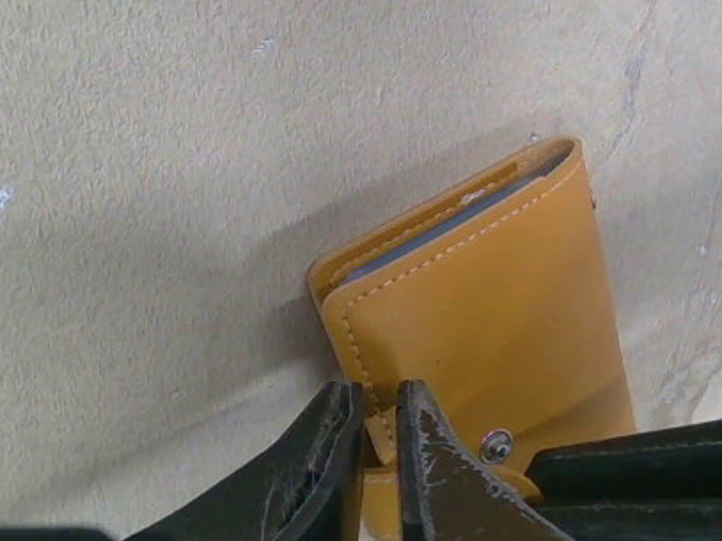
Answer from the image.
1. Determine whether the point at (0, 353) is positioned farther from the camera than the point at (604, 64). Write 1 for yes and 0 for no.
0
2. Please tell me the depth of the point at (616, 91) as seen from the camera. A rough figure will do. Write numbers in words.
nineteen centimetres
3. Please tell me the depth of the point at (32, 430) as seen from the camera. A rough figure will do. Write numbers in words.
fourteen centimetres
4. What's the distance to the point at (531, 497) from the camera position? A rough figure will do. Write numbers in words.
sixteen centimetres
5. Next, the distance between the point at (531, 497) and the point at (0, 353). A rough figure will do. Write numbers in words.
eleven centimetres
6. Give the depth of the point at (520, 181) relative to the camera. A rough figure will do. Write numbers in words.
seventeen centimetres
